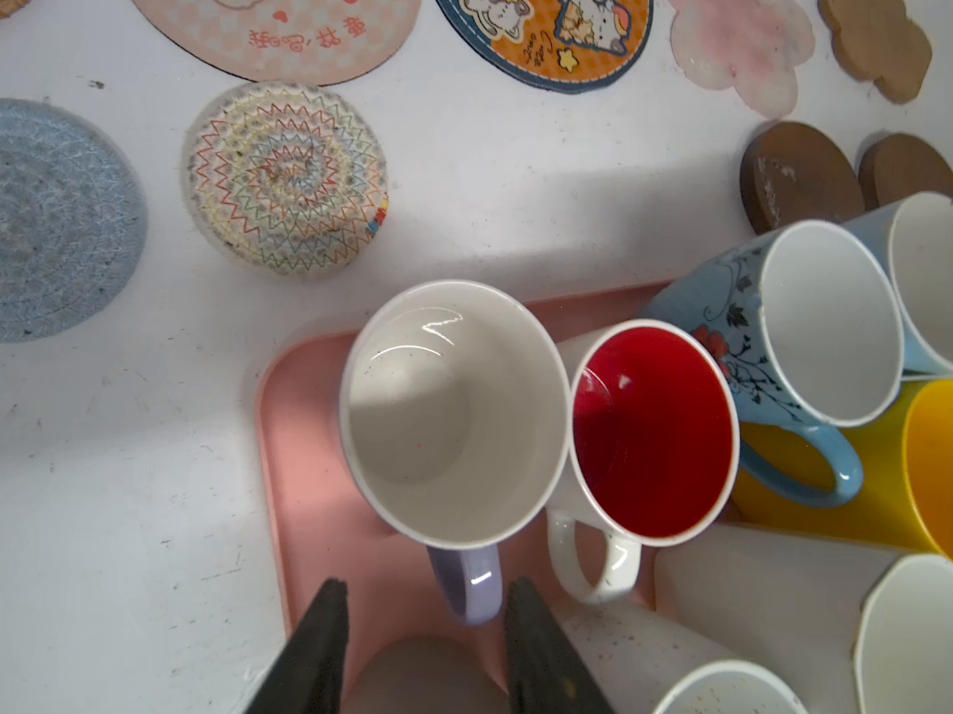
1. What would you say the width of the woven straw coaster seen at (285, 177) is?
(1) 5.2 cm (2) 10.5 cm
2
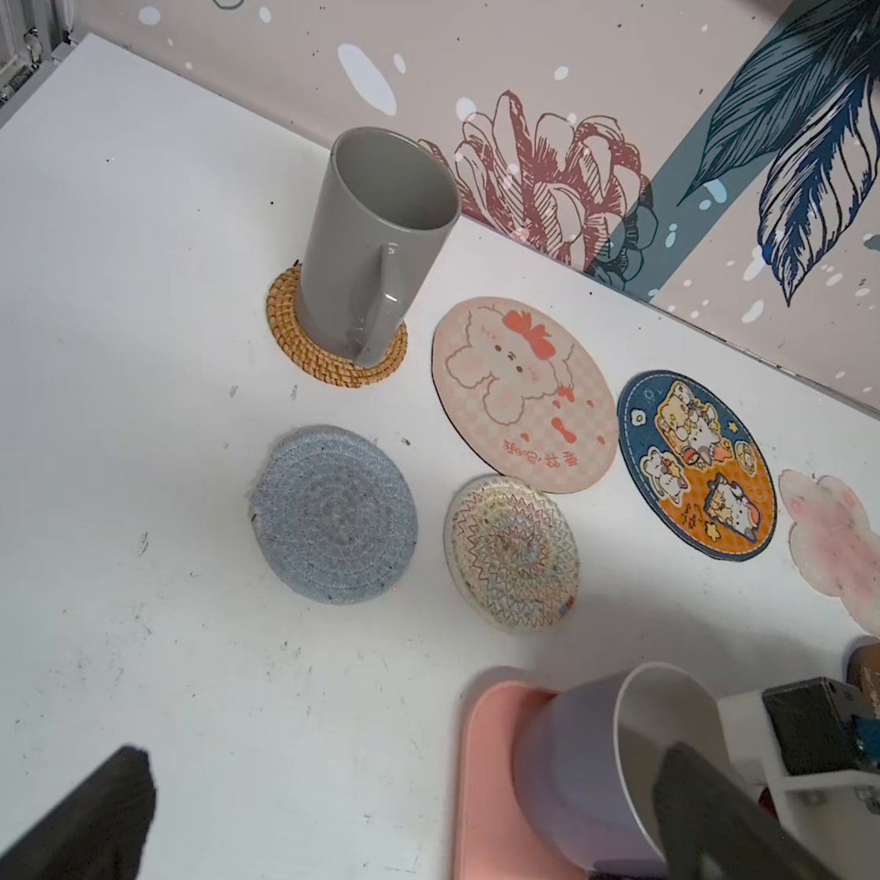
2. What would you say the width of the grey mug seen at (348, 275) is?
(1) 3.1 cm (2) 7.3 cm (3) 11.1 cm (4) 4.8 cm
2
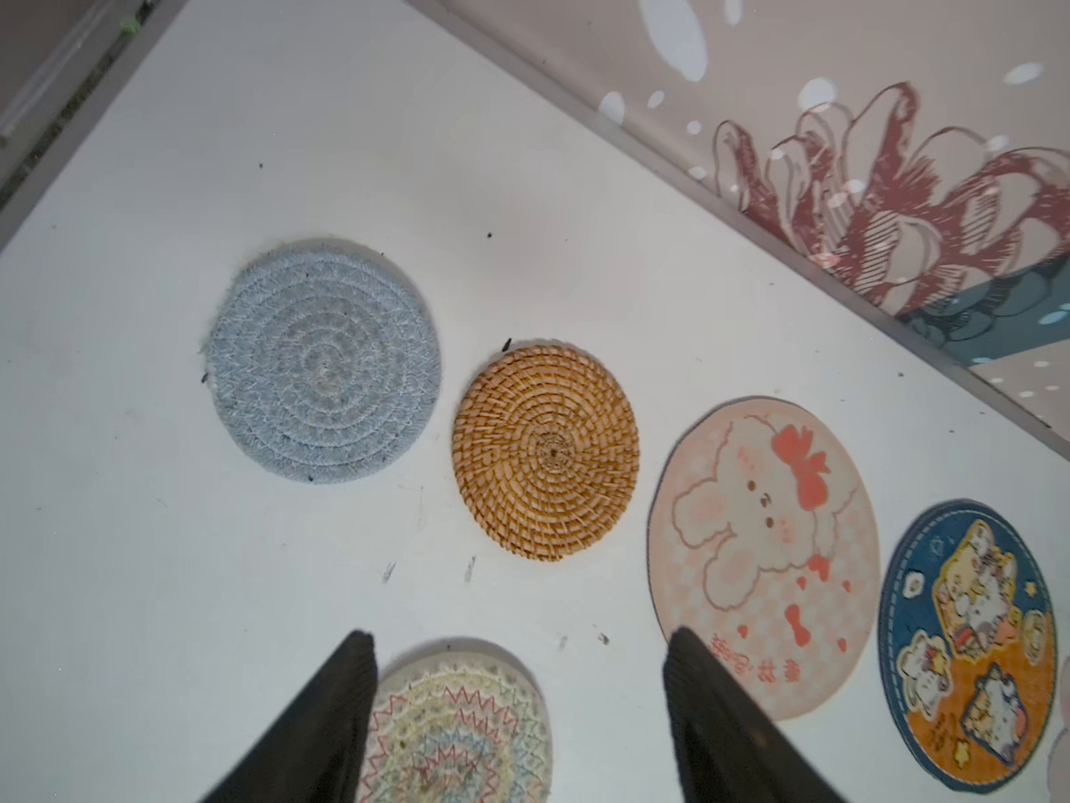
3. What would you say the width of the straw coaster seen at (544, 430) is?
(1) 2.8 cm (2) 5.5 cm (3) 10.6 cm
3
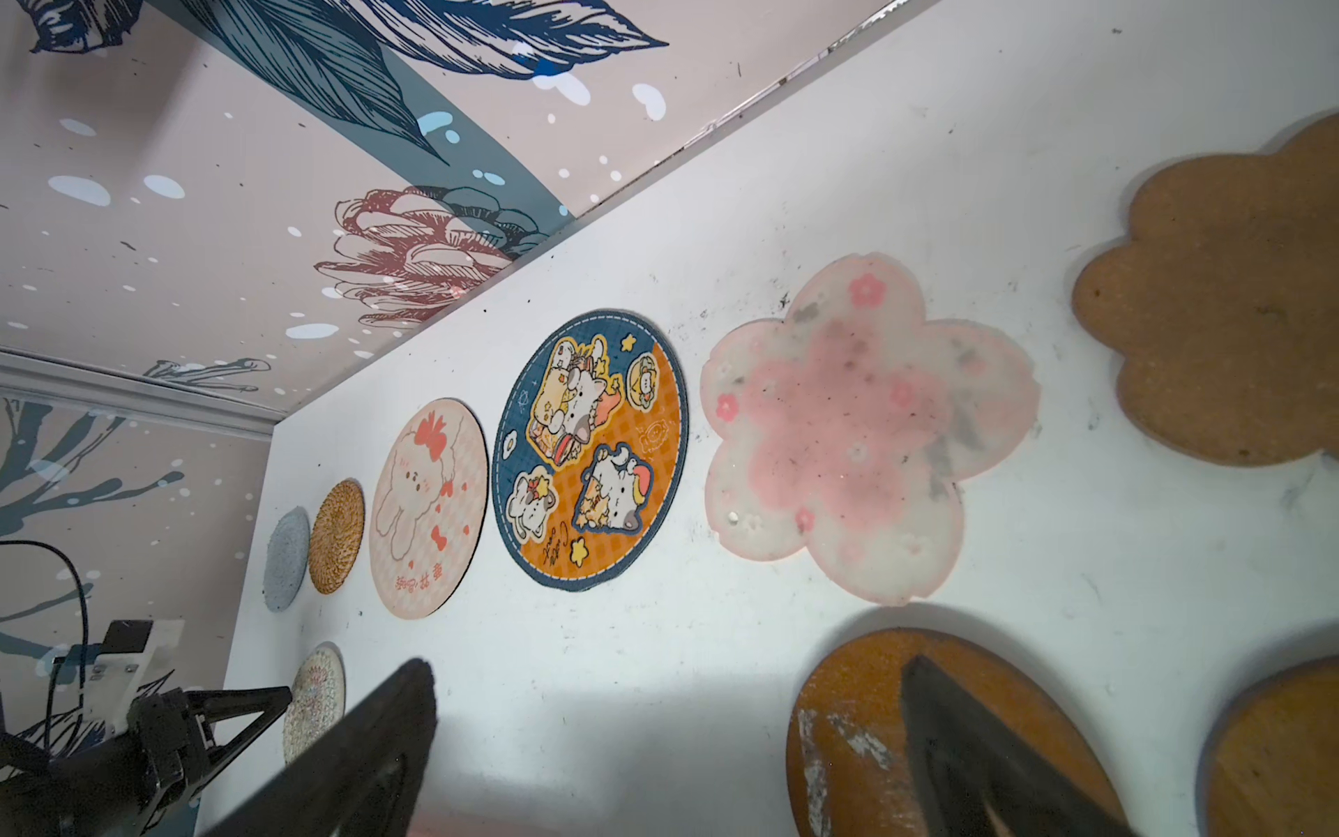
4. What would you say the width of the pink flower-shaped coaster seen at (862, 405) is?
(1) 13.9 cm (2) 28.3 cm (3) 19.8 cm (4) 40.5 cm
1
